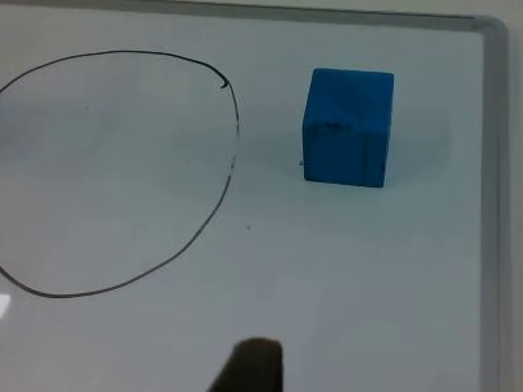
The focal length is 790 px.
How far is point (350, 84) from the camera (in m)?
0.462
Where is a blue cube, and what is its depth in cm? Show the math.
Location: (347, 126)
Opposite edges: (342, 184), (350, 71)
Span in the image = √((350 − 342)² + (184 − 71)²) = 113 px
Actual span ≈ 6.7 cm
Distance = focal length × actual span / span in the image = 790 × 6.7 / 113 = 46.8 cm
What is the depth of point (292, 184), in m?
0.482
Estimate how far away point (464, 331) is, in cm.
41.1
